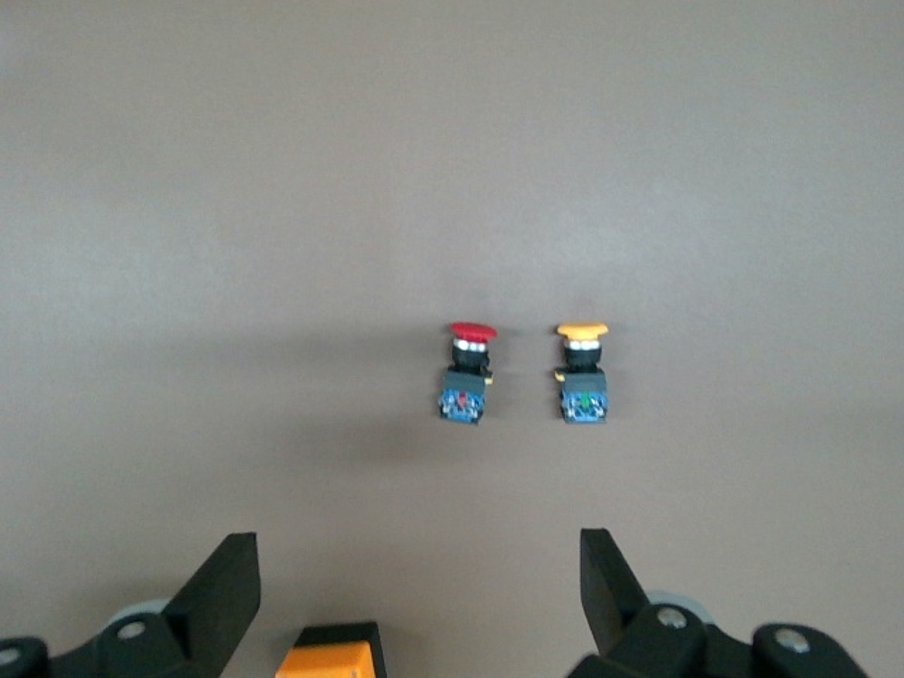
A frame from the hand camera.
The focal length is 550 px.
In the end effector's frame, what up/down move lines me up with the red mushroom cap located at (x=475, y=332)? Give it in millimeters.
35 millimeters up
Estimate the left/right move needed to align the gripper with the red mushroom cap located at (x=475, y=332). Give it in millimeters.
29 millimeters right
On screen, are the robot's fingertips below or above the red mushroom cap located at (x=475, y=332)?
Below
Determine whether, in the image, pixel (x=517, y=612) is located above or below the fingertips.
Below
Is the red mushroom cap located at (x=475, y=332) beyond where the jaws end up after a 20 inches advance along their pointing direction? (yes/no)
No
